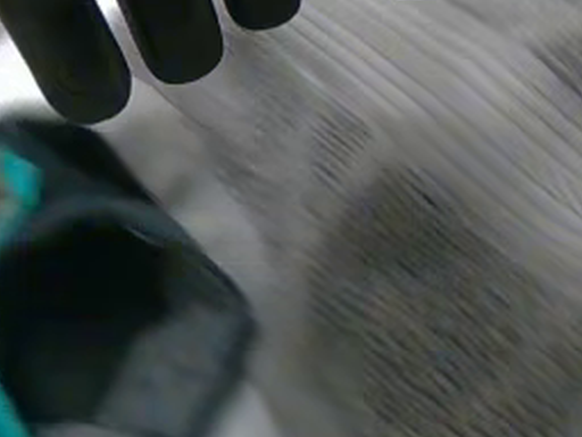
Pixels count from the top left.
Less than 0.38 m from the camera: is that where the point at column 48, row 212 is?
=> Yes
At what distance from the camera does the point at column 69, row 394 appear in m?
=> 0.238 m
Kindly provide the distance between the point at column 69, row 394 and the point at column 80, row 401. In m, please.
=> 0.004 m
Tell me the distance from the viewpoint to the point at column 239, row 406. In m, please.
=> 0.216 m
